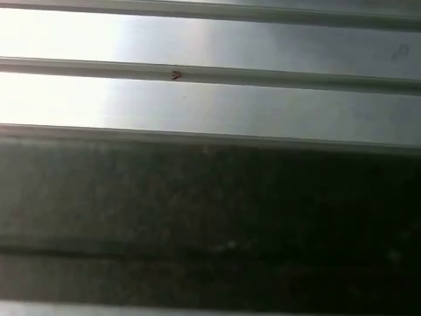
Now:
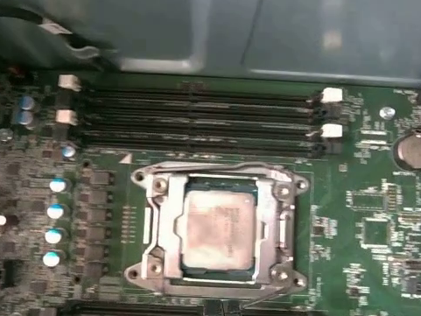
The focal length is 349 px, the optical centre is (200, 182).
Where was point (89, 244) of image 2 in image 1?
out of view
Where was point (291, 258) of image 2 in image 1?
out of view
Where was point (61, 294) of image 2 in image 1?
out of view
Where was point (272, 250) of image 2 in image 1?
out of view
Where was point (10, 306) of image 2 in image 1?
out of view
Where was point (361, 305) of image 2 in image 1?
out of view
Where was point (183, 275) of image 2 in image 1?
out of view
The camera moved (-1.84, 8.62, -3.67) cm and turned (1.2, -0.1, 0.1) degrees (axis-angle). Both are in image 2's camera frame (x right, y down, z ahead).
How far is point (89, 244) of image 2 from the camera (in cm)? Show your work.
Match in image 1: out of view, so can't triangulate
Depth by eye ≈ 19.3 cm
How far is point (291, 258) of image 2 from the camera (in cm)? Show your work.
Match in image 1: out of view, so can't triangulate
Depth by eye ≈ 19.4 cm
